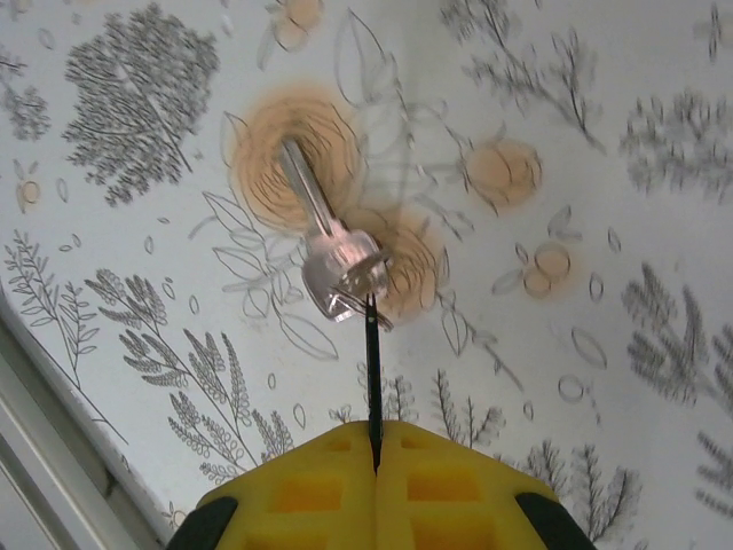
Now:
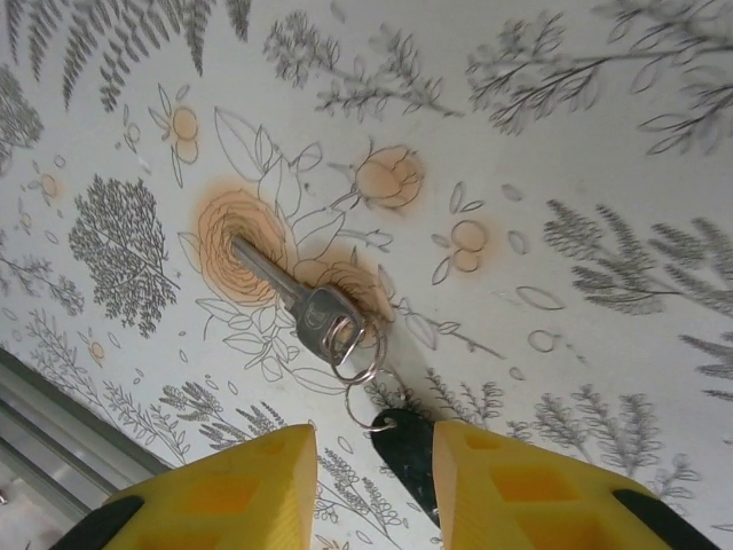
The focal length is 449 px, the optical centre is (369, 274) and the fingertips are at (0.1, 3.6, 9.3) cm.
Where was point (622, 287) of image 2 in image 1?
[669, 369]
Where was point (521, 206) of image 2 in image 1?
[616, 257]
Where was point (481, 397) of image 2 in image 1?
[481, 419]
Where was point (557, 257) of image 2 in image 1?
[625, 317]
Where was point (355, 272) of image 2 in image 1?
[415, 244]
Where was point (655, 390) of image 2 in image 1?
[652, 473]
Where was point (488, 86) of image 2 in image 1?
[643, 138]
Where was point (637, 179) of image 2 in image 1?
[730, 281]
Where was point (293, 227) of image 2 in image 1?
[371, 169]
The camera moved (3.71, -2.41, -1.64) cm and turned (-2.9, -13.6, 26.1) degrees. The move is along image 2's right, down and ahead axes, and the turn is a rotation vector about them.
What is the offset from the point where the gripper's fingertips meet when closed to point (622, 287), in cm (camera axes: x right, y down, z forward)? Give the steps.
Match in image 1: (669, 369)
Lens distortion: small
Without the rotation = (669, 369) rotated by (2.9, 13.6, -26.1) degrees = (862, 164)
Shift in x = 862 - 622 = 240 px
Pixels from centre = 862 - 369 = 493 px
Depth = (focal length × move right - pixels from centre × move ahead) / shift = (449 × 3.71 - 493 × (-1.64)) / 240 = (1665.79 - (-808.52)) / 240 = 2474.31 / 240 = 10.3 cm
Right of the camera = (x - centre x) × depth / focal length = (622 - 369) × 10.3 / 449 = 5.8 cm
Down from the camera = (y - centre y) × depth / focal length = (287 - 274) × 10.3 / 449 = 0.3 cm
From the fingertips = (right, down, depth) - fingertips = (5.8, 0.3, 10.3) - (0.1, 3.6, 9.3) = (5.7, -3.3, 1.0) cm
Between the fingers? no
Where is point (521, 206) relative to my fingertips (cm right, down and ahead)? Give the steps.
Match in image 1: (616, 257)
Lens distortion: small
Without the rotation = (616, 257) rotated by (2.9, 13.6, -26.1) degrees = (731, 75)
Shift in x = 731 - 521 = 210 px
Pixels from centre = 731 - 369 = 362 px
Depth = (focal length × move right - pixels from centre × move ahead) / shift = (449 × 3.71 - 362 × (-1.64)) / 210 = (1665.79 - (-593.68)) / 210 = 2259.47 / 210 = 10.8 cm
Right of the camera = (x - centre x) × depth / focal length = (521 - 369) × 10.8 / 449 = 3.7 cm
Down from the camera = (y - centre y) × depth / focal length = (206 - 274) × 10.8 / 449 = -1.6 cm
From the fingertips = (right, down, depth) - fingertips = (3.7, -1.6, 10.8) - (0.1, 3.6, 9.3) = (3.6, -5.2, 1.5) cm
Between the fingers? no
